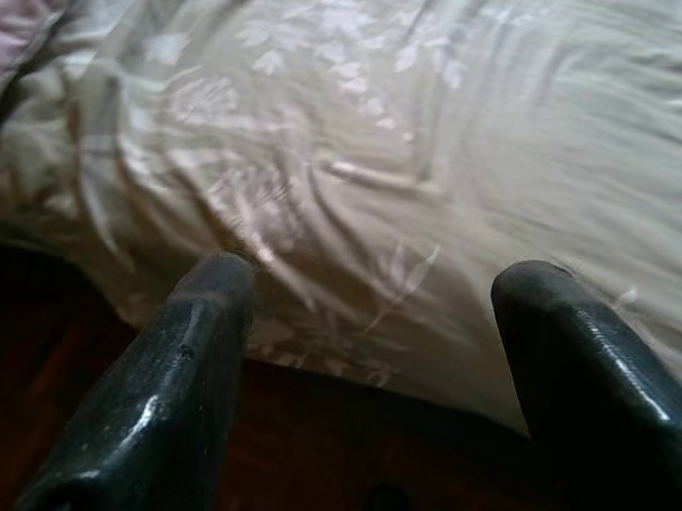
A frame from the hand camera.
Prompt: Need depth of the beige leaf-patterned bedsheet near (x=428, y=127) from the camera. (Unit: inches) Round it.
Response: 15 in

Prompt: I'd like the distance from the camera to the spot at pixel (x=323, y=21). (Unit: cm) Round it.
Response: 43 cm

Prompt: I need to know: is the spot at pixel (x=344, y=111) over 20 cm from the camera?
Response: yes

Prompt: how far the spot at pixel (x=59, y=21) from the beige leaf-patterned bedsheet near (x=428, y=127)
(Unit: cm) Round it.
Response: 35 cm

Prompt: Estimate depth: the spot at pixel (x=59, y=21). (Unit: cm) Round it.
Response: 40 cm

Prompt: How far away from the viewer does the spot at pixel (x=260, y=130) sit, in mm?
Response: 373 mm

